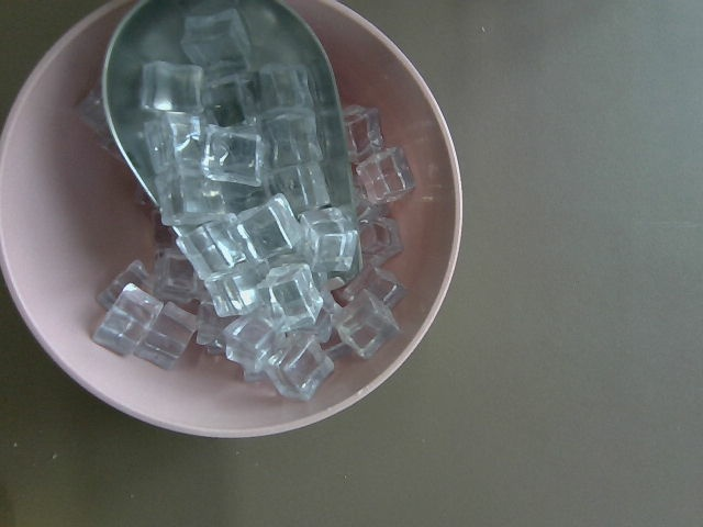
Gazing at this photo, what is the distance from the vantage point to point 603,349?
13.13 inches

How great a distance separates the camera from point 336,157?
234 mm

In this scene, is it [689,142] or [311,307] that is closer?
[311,307]

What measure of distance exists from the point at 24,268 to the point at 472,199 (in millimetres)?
247

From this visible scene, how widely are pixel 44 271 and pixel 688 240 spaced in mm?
380

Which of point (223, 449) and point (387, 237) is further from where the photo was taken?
point (223, 449)

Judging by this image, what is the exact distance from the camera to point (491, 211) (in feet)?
1.066

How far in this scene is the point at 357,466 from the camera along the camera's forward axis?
1.052 ft

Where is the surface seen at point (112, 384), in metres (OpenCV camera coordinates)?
(-0.105, 0.054, 0.222)

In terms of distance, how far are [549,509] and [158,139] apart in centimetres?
32.4

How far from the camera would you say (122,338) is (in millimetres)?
241

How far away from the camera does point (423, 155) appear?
0.825ft

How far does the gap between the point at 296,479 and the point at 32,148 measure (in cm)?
23.4

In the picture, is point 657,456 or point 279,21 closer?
point 279,21

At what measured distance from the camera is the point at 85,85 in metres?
0.231

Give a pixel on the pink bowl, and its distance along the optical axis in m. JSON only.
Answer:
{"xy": [65, 287], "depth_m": 0.239}

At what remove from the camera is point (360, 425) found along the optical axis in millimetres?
320

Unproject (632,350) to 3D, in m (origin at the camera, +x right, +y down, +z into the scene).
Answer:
(0.186, 0.059, 0.335)
